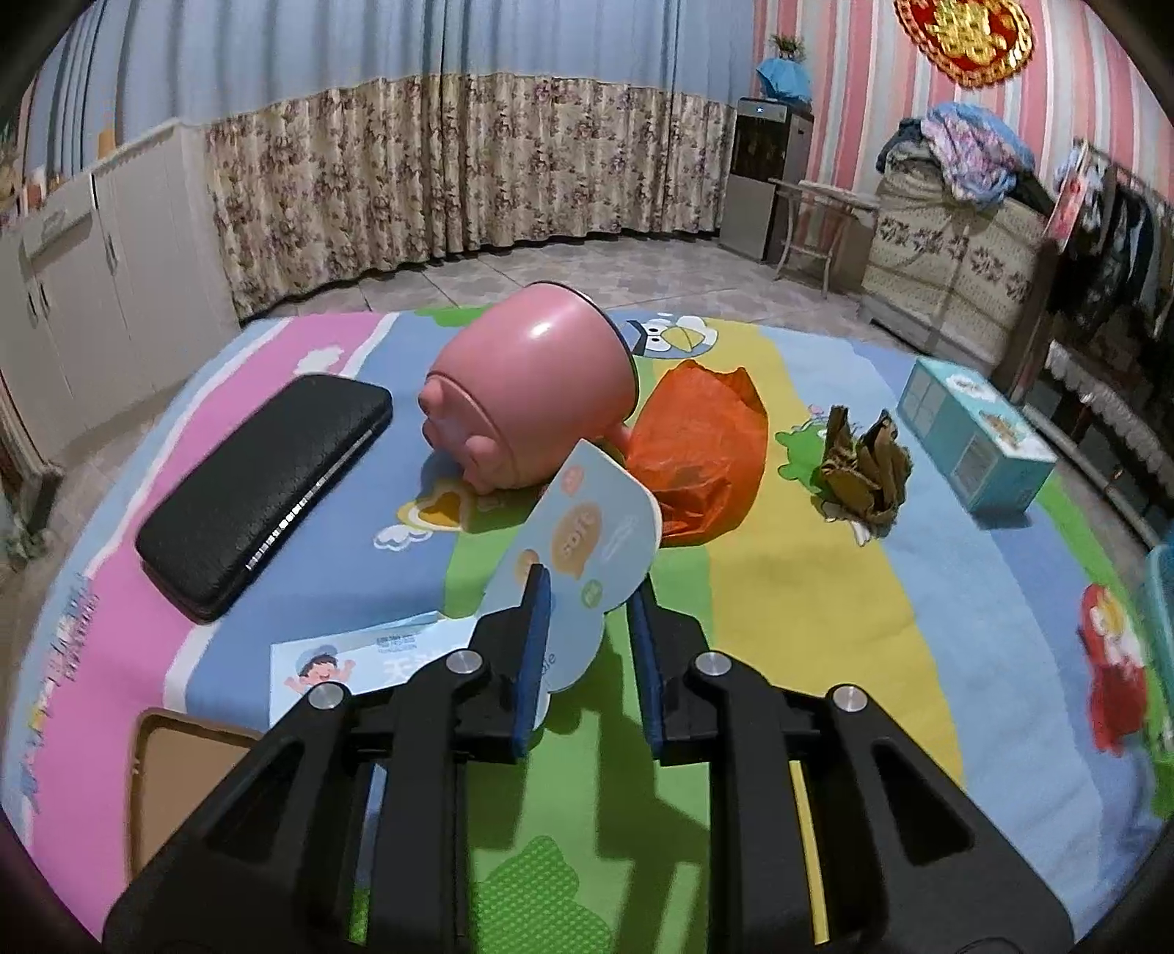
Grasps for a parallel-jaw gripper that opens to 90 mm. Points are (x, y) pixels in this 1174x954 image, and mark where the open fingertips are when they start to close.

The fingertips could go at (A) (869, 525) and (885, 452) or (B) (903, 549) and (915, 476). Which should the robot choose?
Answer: A

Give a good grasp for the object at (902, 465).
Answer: [[812, 427], [897, 523]]

